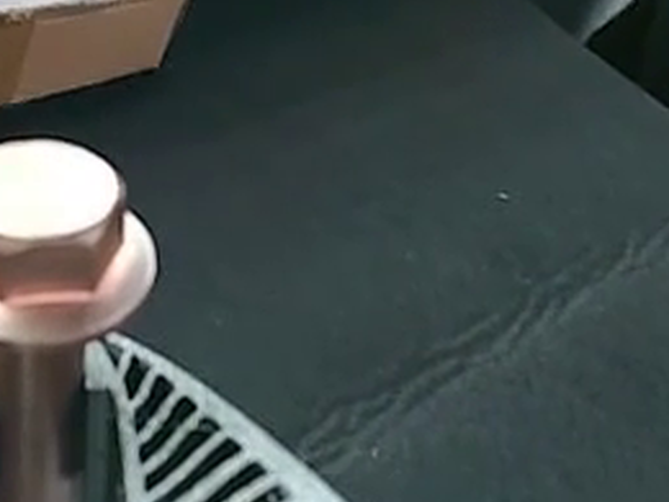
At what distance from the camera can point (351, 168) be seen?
514 millimetres

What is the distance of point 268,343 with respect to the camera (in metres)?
0.42

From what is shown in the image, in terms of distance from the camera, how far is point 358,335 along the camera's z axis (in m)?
0.45

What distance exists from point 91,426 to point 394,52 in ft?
1.63

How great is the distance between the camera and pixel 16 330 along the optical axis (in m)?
0.10

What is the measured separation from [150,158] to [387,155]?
4.72 inches

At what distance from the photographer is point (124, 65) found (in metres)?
0.50

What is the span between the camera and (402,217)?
1.663 feet

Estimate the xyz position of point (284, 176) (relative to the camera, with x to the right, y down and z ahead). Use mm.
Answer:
(-20, -31, 491)

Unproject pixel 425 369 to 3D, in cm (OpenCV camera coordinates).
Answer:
(3.3, 4.4, 45.1)

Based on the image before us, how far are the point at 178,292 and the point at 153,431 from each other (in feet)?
1.03

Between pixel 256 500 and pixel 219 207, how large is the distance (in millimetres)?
363

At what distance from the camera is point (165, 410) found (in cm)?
11.1

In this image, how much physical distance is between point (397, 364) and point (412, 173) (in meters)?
0.12

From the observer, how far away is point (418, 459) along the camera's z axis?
0.42 metres

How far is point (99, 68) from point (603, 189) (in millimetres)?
254

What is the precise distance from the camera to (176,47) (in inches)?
20.57

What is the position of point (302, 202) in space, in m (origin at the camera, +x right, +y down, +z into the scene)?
(-0.013, -0.020, 0.484)
